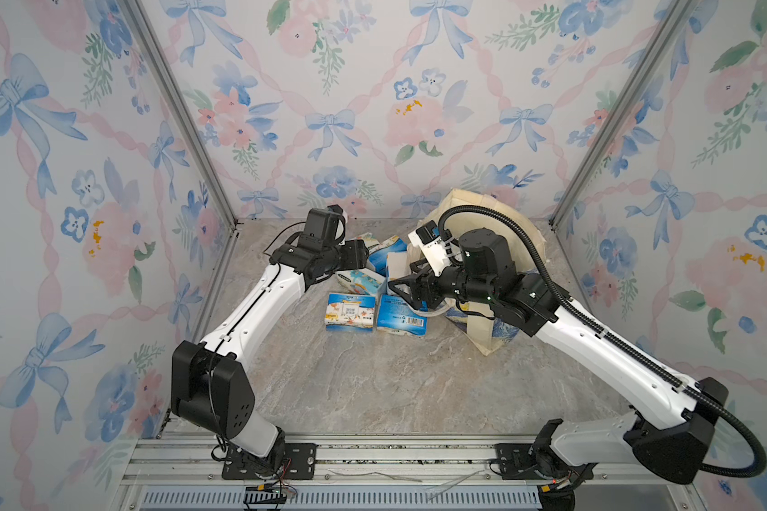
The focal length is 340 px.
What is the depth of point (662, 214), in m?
0.82
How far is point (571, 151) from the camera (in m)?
1.06
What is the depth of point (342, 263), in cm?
73.2
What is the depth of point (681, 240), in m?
0.77
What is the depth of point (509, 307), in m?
0.49
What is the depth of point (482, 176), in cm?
113.1
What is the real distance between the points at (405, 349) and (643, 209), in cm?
71.8
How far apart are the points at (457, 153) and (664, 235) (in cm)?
57.3
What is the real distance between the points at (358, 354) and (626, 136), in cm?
94.7
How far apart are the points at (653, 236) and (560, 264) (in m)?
0.31
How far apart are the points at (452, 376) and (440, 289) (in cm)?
39.2
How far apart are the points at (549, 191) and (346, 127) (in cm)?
73.3
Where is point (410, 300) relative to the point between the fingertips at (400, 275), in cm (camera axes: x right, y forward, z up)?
1.3, -7.4, -4.1
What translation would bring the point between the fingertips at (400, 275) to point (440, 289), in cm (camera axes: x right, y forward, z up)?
6.5, -8.6, -1.9
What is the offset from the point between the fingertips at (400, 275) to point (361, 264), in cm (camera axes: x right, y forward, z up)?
-8.3, 7.0, 2.1
